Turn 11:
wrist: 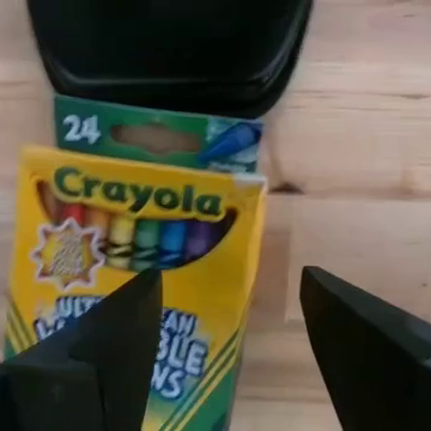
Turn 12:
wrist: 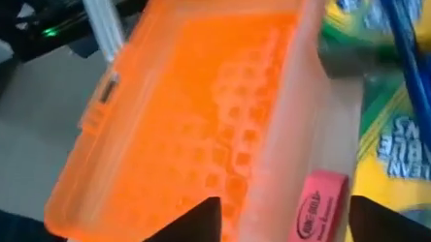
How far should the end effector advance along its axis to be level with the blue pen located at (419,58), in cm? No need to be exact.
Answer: 5 centimeters
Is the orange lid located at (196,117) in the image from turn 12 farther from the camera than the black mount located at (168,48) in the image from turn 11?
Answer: Yep
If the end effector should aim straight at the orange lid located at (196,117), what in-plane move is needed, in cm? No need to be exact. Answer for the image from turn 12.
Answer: Left 6 centimeters, then up 0 centimeters
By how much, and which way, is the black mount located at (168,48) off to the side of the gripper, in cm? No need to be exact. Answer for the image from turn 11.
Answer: Left 2 centimeters
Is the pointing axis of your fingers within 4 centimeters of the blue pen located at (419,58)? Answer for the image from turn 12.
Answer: Nope
